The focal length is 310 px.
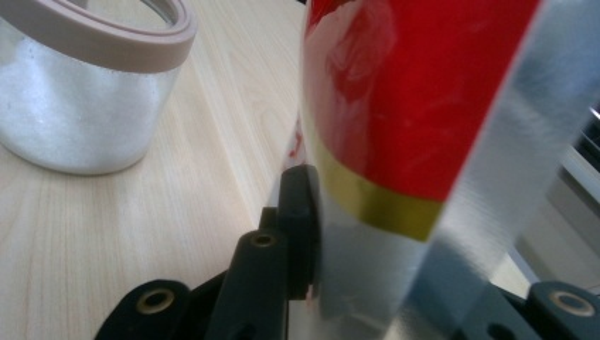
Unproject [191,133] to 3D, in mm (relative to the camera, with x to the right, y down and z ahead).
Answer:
(-82, -27, 233)

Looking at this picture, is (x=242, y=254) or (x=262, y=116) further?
(x=262, y=116)

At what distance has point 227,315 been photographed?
5.3 centimetres

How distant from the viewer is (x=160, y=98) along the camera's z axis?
0.159 m

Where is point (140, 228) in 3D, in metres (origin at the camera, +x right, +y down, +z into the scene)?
(-0.087, 0.032, 0.169)

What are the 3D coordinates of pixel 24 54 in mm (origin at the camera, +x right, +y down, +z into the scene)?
(-108, -45, 120)

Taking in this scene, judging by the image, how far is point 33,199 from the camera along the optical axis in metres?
0.149

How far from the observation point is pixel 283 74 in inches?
14.98

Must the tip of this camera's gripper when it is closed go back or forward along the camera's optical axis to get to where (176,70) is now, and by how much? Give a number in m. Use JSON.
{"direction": "forward", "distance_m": 0.039}

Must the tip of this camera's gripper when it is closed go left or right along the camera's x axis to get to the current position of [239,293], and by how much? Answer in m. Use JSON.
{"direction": "left", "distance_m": 0.020}

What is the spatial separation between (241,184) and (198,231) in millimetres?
54

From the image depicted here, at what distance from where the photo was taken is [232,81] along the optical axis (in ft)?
1.014

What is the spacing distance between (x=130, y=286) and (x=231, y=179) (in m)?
0.099

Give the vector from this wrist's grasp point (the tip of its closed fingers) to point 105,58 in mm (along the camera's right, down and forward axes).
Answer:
(-85, -50, 7)

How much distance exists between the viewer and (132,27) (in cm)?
12.0

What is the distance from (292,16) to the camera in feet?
1.767

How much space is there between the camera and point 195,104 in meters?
0.257

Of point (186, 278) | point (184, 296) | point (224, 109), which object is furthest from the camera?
point (224, 109)

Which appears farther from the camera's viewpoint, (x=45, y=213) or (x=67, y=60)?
(x=45, y=213)

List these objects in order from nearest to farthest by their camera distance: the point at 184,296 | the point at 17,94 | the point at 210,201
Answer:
the point at 184,296 < the point at 17,94 < the point at 210,201

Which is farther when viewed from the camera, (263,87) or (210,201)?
(263,87)

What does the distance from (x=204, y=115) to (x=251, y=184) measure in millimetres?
72

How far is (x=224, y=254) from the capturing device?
0.187 metres

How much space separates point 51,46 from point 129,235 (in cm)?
9.5

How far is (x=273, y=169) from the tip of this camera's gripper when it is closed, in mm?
152

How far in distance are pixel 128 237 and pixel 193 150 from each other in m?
0.080

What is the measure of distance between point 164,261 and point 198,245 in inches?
0.84
